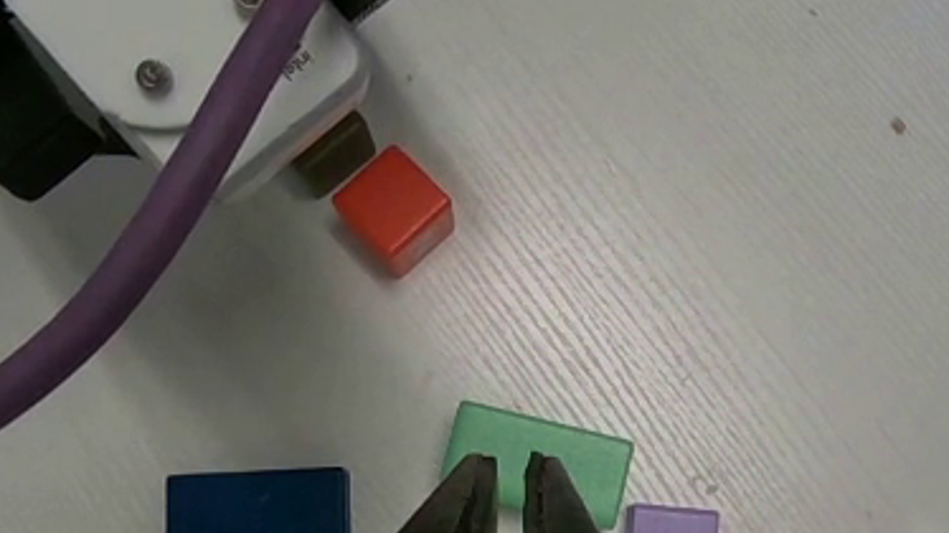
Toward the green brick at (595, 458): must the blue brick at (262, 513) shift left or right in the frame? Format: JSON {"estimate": "right"}
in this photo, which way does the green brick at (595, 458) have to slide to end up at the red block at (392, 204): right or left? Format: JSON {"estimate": "left"}
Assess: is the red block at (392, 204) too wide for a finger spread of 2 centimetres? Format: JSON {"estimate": true}
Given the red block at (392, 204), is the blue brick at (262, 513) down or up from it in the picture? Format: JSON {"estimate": "down"}
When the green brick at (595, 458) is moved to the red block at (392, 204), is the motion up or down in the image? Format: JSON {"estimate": "up"}
